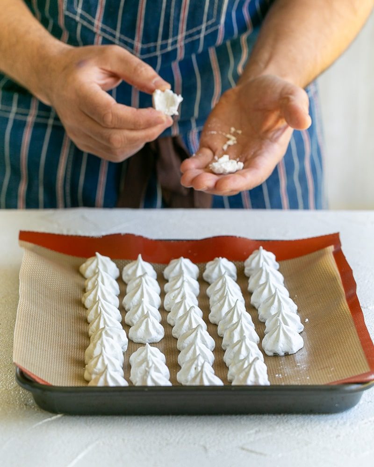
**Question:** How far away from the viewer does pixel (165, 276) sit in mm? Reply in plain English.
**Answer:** Estimated at 1105mm.

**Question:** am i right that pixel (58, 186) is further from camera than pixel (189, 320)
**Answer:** Yes.

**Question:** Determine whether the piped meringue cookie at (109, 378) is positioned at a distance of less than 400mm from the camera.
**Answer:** No.

